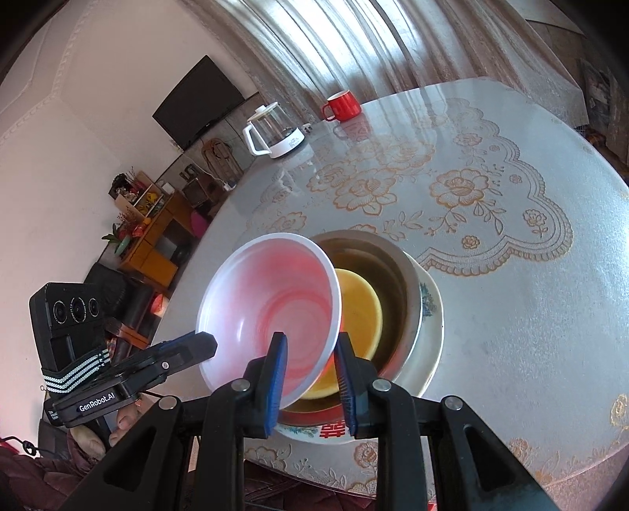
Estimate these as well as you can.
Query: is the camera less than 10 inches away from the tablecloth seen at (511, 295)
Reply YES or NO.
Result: YES
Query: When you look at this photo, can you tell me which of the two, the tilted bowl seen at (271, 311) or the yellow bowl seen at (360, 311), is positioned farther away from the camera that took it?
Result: the tilted bowl
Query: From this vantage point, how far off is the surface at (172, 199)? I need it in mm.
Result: 2551 millimeters
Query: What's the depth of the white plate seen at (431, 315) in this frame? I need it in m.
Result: 0.16 meters
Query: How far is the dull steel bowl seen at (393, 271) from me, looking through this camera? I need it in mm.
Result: 179 millimeters
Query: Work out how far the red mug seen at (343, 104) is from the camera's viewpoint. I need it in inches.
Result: 24 inches
